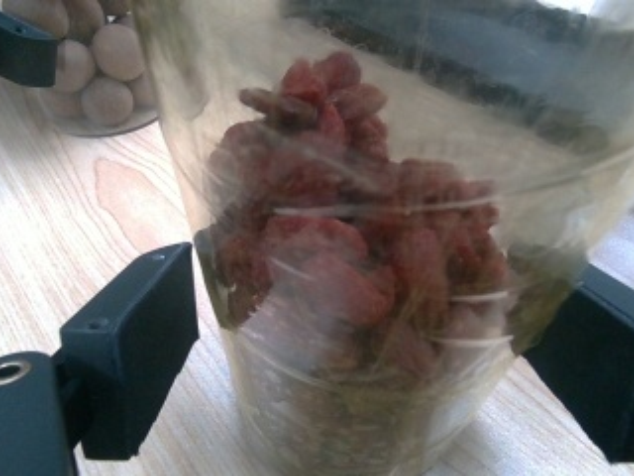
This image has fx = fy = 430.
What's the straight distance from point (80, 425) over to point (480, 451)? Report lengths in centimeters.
About 10.5 cm

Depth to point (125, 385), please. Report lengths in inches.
About 2.5 in

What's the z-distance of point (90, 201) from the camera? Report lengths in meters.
About 0.192 m

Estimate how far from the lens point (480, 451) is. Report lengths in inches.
About 4.8 in

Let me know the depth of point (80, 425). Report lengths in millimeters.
About 61 mm

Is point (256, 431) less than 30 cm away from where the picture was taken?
Yes

